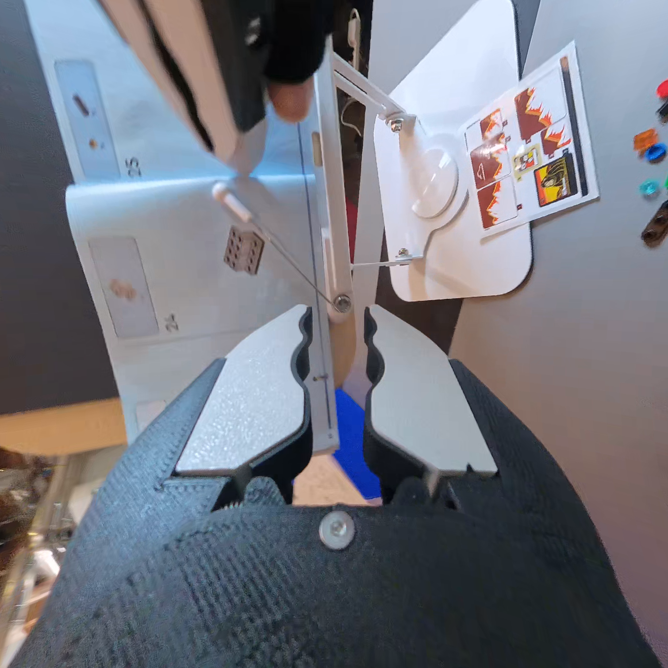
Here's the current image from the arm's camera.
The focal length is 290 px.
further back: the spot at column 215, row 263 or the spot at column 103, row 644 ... spot at column 215, row 263
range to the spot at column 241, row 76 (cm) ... 8.7
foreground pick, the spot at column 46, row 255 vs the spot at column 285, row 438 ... spot at column 285, row 438
